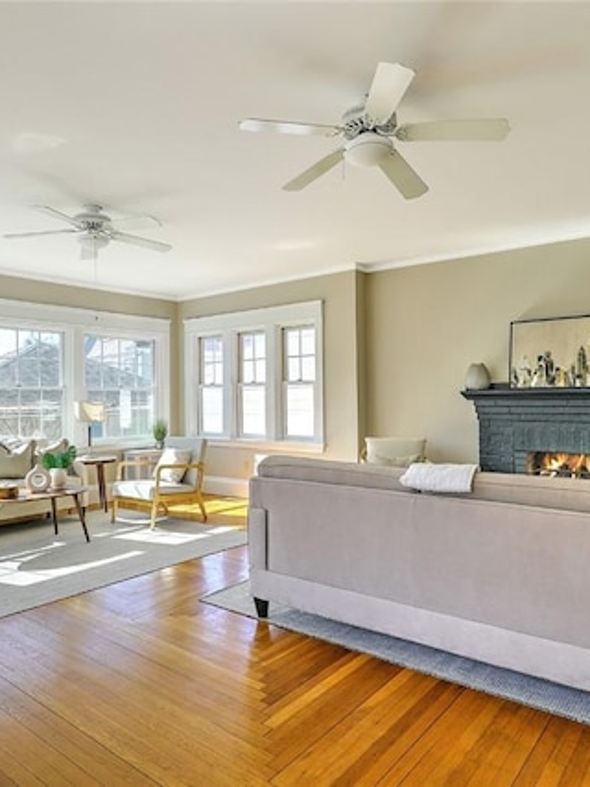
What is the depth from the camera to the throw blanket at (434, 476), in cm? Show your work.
Edge pixels: (400, 476), (474, 479)
Real size across the view ≈ 33.8 cm
Size in the image = √((474 − 400)² + (479 − 476)²) = 74 px
Focal length ≈ 560 px
Distance from the camera = focal length × real size ÷ size in the image = 560 × 33.8 ÷ 74 = 255.8 cm
